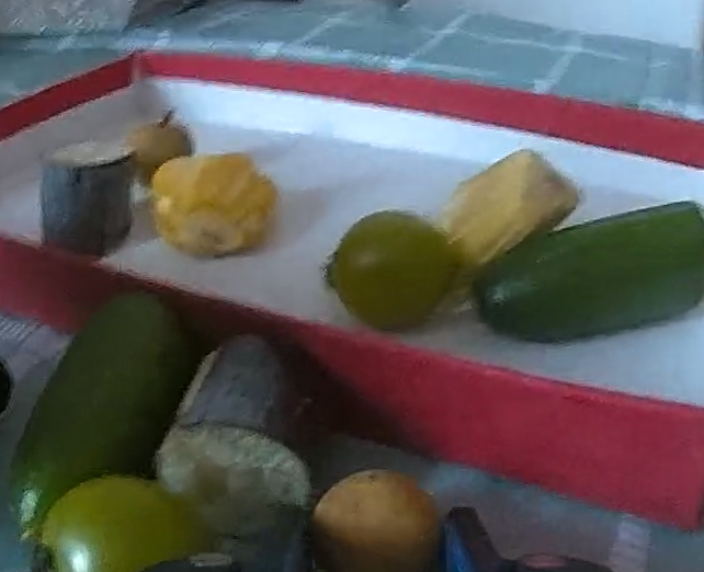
farthest of point column 159, row 70 and point column 580, row 484: Point column 159, row 70
point column 240, row 403 distance to camera: 7 inches
farthest of point column 13, row 228 and point column 587, row 327: Point column 13, row 228
depth reading for point column 329, row 465: 8 inches
point column 364, row 539 z distance from camera: 5 inches
3D dist point column 329, row 465 to point column 587, row 327: 3 inches
